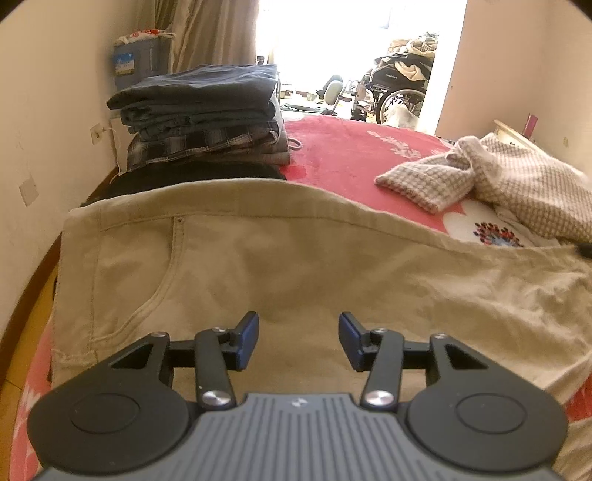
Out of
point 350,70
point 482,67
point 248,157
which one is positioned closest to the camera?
point 248,157

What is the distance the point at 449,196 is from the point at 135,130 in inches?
19.29

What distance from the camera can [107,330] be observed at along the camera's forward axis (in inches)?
5.97

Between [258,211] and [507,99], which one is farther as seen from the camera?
[507,99]

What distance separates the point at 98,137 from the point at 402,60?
6.438 feet

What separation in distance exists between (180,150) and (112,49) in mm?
1232

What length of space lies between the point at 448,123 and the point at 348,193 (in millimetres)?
1561

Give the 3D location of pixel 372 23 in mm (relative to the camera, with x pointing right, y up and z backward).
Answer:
(706, 2213, -1908)

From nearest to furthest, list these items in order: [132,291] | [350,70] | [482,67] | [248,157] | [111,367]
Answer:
[111,367] < [132,291] < [248,157] < [482,67] < [350,70]

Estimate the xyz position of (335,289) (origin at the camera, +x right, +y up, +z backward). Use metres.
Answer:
(0.027, -0.027, -0.204)

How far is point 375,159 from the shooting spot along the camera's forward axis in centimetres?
47.8

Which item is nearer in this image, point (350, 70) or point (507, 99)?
point (507, 99)

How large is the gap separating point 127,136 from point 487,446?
152.9cm

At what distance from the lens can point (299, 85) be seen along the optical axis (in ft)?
7.283

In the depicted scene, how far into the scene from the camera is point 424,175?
0.408 metres

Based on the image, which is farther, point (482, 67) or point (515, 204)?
point (482, 67)

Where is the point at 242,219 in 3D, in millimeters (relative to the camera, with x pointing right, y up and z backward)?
(-42, 25, -206)

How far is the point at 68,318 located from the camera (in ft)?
0.477

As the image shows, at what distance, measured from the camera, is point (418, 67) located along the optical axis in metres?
1.513

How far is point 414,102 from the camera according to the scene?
66.68 inches

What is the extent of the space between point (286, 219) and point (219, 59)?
4.587 feet

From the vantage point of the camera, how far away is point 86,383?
54 mm

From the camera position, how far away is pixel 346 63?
2.006m
